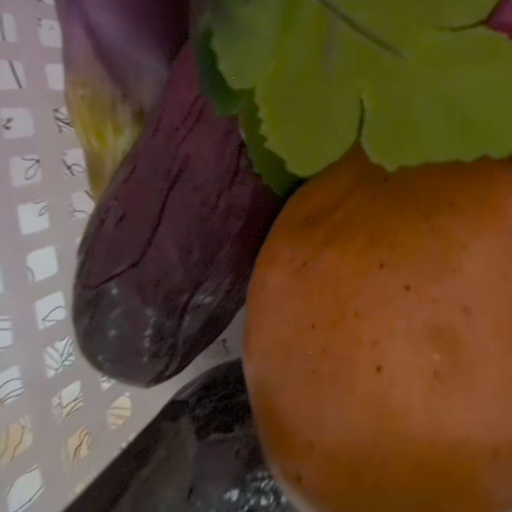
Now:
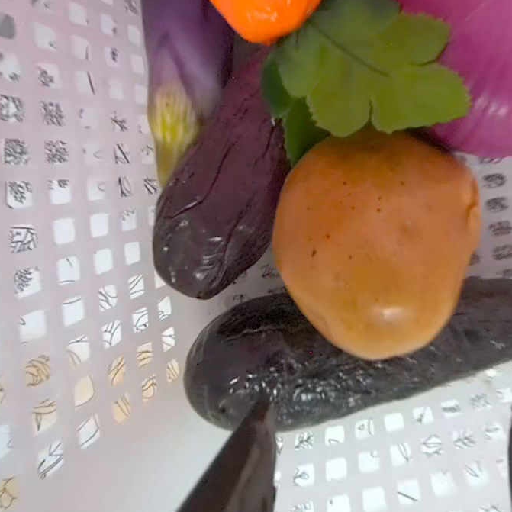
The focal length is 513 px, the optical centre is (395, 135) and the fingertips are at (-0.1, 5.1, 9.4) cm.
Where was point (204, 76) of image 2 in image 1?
[137, 50]
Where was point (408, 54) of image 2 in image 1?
[436, 10]
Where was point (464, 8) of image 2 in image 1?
out of view
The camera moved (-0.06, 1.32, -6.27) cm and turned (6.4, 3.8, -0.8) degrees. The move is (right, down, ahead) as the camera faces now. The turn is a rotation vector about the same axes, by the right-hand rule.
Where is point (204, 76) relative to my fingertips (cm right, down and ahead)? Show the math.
Same point in image 1: (137, 50)
Lens distortion: small
Without the rotation = (137, 50) rotated by (-6.4, -3.8, 0.8) degrees = (97, 102)
Parallax in x = 97 - 204 = -107 px
Pixels from centre = 97 - 395 = -298 px
Depth = (focal length × move right - pixels from centre × move ahead) / parallax = (513 × (-0.06) - (-298) × (-6.27)) / (-107) = (-30.78 - 1868.46) / (-107) = -1899.24 / (-107) = 17.7 cm
Right of the camera = (x - centre x) × depth / focal length = (204 - 395) × 17.7 / 513 = -6.6 cm
Down from the camera = (y - centre y) × depth / focal length = (76 - 135) × 17.7 / 513 = -2.0 cm
Offset = (right, down, depth) - fingertips = (-6.6, -2.0, 17.7) - (-0.1, 5.1, 9.4) = (-6.5, -7.1, 8.3) cm
Would closing now pinch that exact spot? no
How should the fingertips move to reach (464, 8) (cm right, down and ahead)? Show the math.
Same point in image 1: out of view, so can't triangulate
Estimated depth ≈ 15.1 cm
Right of the camera ≈ 2.0 cm
Down from the camera ≈ -3.5 cm
Offset = (right, down, depth) - fingertips = (2.0, -3.5, 15.1) - (-0.1, 5.1, 9.4) = (2.1, -8.6, 5.7) cm
Would closing now pinch that exact spot? no
